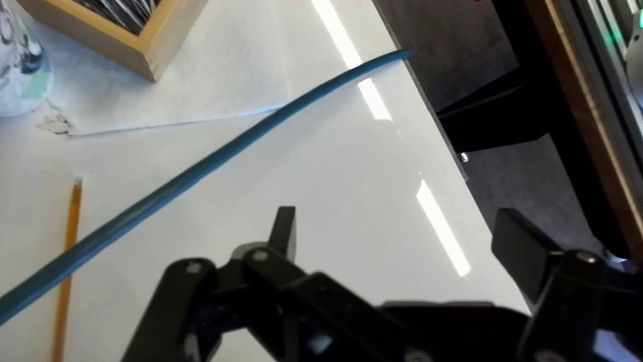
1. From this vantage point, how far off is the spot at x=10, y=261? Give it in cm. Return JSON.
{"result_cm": 24}
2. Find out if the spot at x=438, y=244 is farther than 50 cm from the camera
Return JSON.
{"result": false}
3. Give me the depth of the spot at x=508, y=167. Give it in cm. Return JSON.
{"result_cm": 130}
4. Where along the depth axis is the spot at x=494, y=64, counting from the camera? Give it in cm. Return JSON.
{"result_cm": 127}
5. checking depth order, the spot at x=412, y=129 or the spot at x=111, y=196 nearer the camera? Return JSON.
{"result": "spot at x=111, y=196"}
